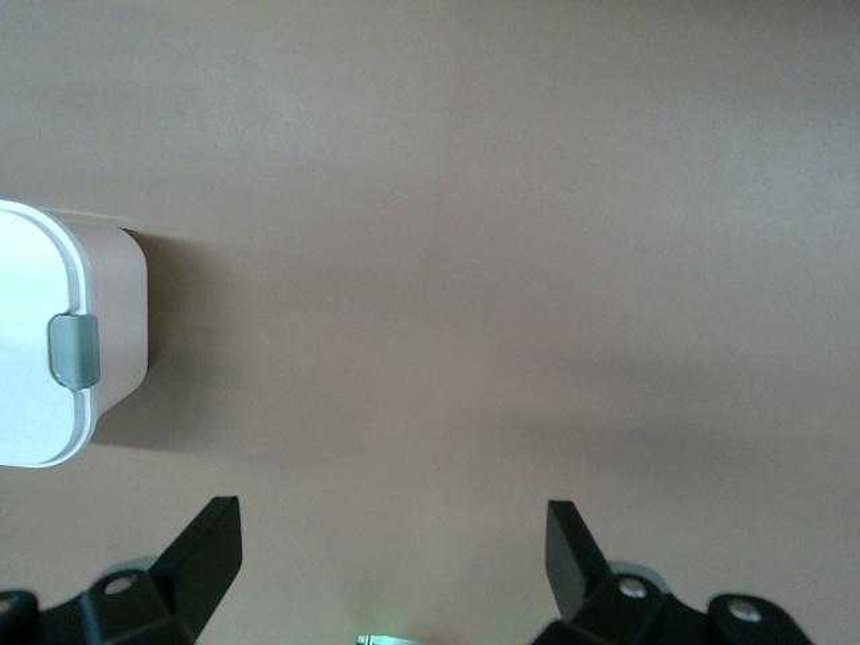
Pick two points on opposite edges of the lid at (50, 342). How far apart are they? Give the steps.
Actual size ≈ 21.7 cm
Opposite edges: (50, 215), (50, 464)
Size in pixels = 464 − 215 = 249 px
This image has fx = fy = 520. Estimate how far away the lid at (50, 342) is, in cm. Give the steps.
Distance = focal length × actual size / size in pixels = 520 × 21.7 / 249 = 45.3 cm
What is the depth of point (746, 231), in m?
0.55
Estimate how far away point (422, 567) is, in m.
0.65
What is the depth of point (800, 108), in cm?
51.8
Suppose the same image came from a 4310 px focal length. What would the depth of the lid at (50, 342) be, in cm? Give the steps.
Distance = focal length × actual size / size in pixels = 4310 × 21.7 / 249 = 375.6 cm
